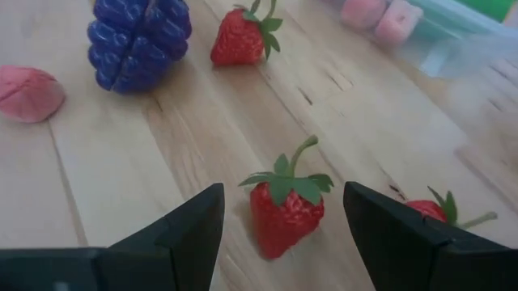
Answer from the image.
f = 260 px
<question>how much further forward from the fingertips to the purple grapes
In cm, please.</question>
<answer>It's 4.4 centimetres.</answer>
<question>Which way is the purple grapes from the fingertips, left or right, and how far, in cm?</question>
<answer>7.0 centimetres to the left or so.</answer>
<question>Teleop question: on the wrist feed, do I drive up or down to aim at the purple grapes?</question>
<answer>It has to go up to point at the purple grapes.</answer>
<question>Distance from the end of the fingers to the strawberry, please. In cm, please.</question>
<answer>I estimate 0.7 centimetres.</answer>
